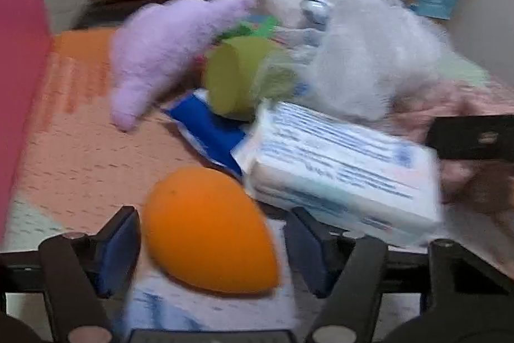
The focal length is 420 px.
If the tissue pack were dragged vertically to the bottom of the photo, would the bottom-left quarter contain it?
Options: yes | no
no
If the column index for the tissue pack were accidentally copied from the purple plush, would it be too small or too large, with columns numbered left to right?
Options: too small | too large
too small
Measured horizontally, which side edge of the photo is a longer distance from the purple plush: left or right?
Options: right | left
right
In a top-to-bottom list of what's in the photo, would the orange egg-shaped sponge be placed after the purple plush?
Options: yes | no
yes
